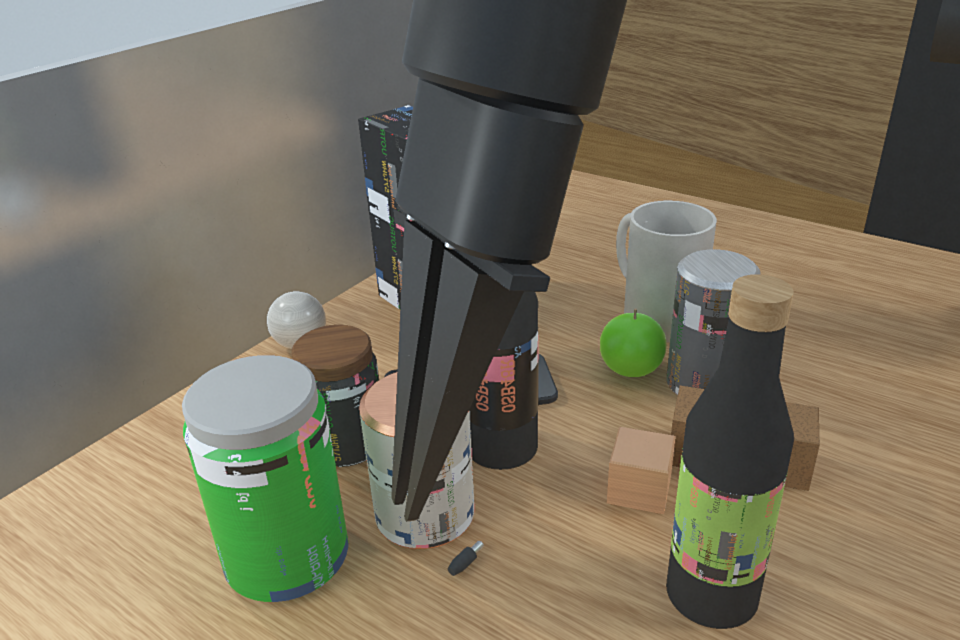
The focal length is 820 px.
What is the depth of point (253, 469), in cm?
48.1
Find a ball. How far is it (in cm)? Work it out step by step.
Pixel: (294, 317)
Edge pixels: (270, 332), (317, 301)
Apparent span = sqrt((317 - 270)^2 + (332 - 301)^2) = 56 px
True span: about 5.3 cm
Distance = focal length * true span / apparent span = 820 * 5.3 / 56 = 77.6 cm
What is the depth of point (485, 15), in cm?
25.5
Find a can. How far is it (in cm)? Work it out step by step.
Pixel: (702, 314)
Edge pixels: (667, 383), (727, 251)
Apparent span = sqrt((727 - 667)^2 + (383 - 251)^2) = 145 px
True span: about 12.7 cm
Distance = focal length * true span / apparent span = 820 * 12.7 / 145 = 71.8 cm
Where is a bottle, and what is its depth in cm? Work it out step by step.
Pixel: (734, 465)
Edge pixels: (683, 444), (789, 458)
Apparent span = sqrt((789 - 683)^2 + (458 - 444)^2) = 107 px
True span: about 5.7 cm
Distance = focal length * true span / apparent span = 820 * 5.7 / 107 = 43.7 cm
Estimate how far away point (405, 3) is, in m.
1.19
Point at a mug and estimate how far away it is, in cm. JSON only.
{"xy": [660, 253], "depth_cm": 75.0}
